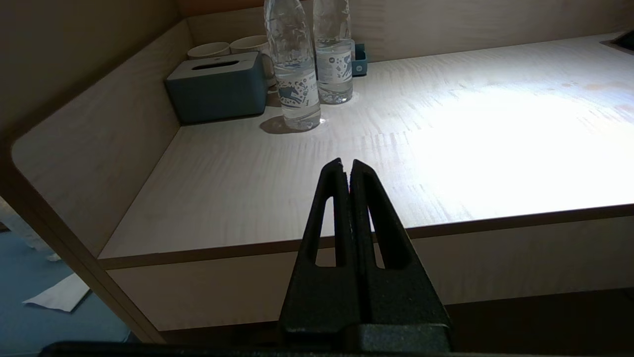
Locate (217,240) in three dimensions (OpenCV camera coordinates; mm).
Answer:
(-115, 68, 376)

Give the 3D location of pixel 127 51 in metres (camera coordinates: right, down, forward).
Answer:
(-0.292, -0.201, 0.497)

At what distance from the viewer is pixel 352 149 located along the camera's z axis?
48.3 centimetres

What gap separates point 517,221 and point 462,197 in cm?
6.2

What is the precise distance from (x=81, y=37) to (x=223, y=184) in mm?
253

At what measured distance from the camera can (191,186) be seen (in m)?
0.462

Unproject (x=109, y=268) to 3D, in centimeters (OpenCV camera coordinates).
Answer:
(-24.6, 10.2, 38.2)

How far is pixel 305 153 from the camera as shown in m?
0.490

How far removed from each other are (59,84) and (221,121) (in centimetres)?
26.5

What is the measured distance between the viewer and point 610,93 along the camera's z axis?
0.530m

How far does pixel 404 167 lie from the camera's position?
1.440 feet

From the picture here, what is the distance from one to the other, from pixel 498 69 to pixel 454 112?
20.9 cm

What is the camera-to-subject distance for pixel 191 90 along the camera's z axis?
0.564m

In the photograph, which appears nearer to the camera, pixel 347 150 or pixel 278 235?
pixel 278 235

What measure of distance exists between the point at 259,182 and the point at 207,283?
0.147 m

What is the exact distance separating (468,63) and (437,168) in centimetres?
38.7

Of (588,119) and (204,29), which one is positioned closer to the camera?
(588,119)

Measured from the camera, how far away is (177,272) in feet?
1.271

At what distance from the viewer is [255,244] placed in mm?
366

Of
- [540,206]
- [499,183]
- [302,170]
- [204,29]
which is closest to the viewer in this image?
[540,206]

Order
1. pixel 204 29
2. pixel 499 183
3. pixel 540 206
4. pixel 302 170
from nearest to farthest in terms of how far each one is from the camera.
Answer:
1. pixel 540 206
2. pixel 499 183
3. pixel 302 170
4. pixel 204 29

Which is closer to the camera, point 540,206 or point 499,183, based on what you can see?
point 540,206

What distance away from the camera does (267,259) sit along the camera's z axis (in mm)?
377
